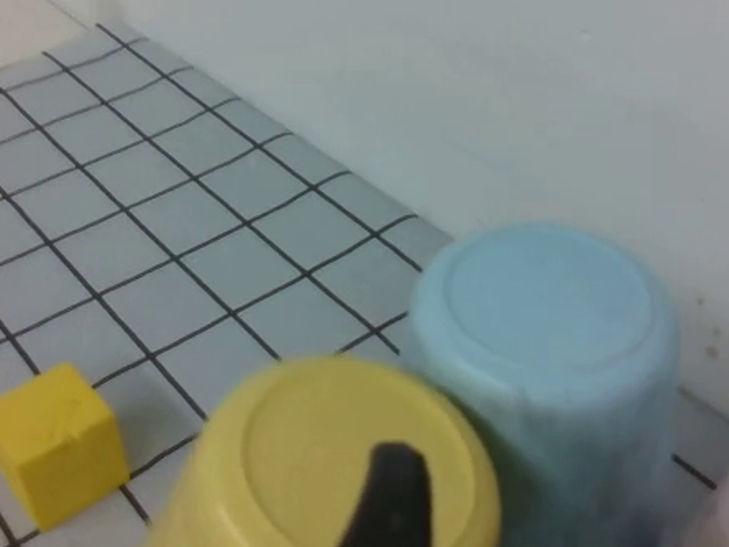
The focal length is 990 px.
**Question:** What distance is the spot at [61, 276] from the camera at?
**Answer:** approximately 44.5cm

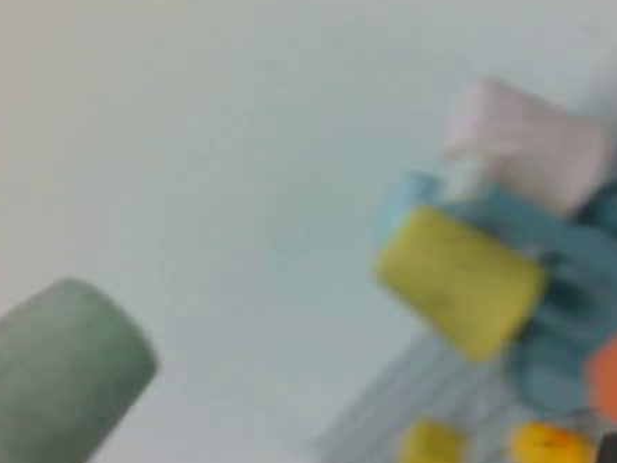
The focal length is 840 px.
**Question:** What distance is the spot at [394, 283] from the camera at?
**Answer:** approximately 51.9cm

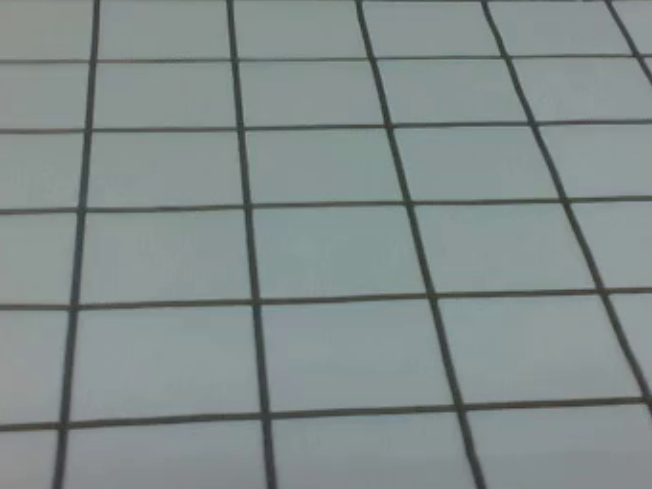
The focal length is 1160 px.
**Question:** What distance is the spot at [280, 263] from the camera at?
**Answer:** approximately 32.1cm

